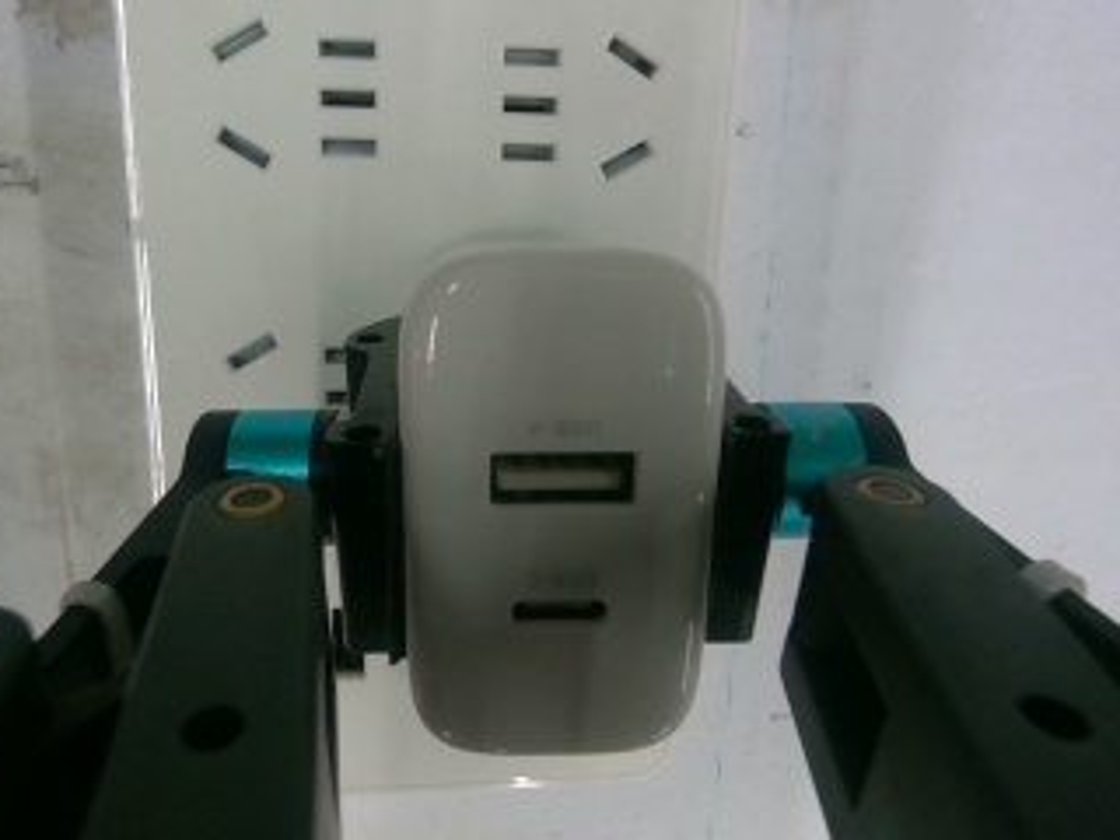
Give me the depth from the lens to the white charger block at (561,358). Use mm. 78 mm
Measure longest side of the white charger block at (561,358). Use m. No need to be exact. 0.06 m
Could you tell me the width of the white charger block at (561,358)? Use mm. 33 mm
